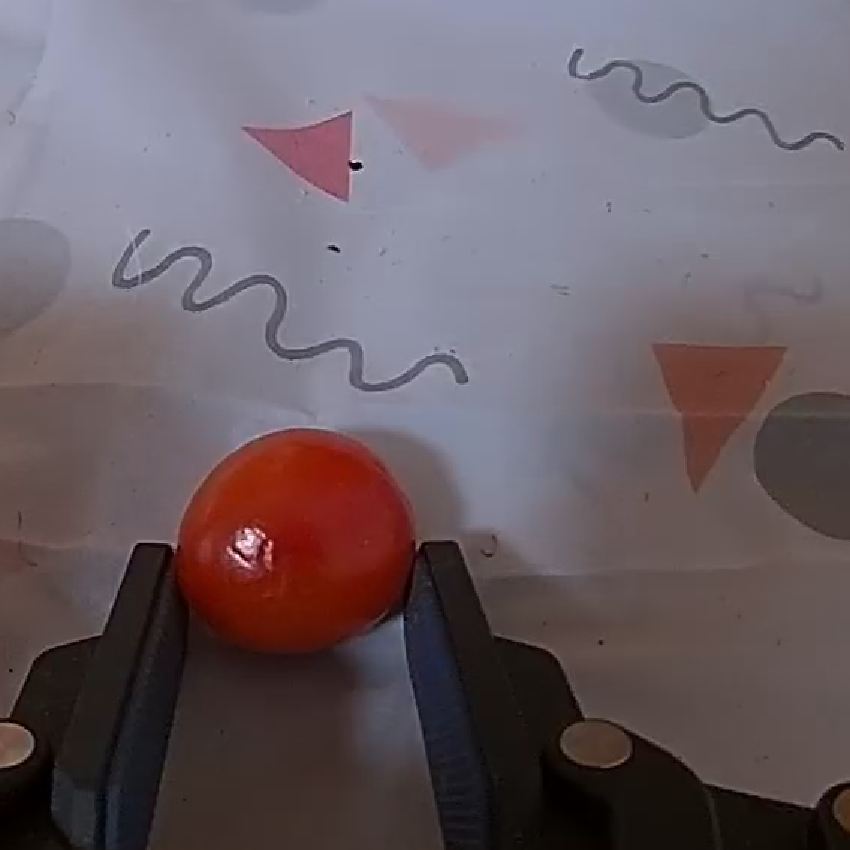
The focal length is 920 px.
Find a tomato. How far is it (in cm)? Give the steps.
Position in the image: (294, 539)
Opposite edges: (244, 445), (343, 643)
Size in the image = √((343 − 244)² + (643 − 445)²) = 221 px
Actual size ≈ 2.8 cm
Distance from the camera = focal length × actual size ÷ size in the image = 920 × 2.8 ÷ 221 = 11.7 cm
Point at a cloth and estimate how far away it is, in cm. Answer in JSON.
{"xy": [460, 121], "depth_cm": 18.9}
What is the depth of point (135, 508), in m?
0.133
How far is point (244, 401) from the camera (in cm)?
14.5
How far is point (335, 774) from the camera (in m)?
0.105
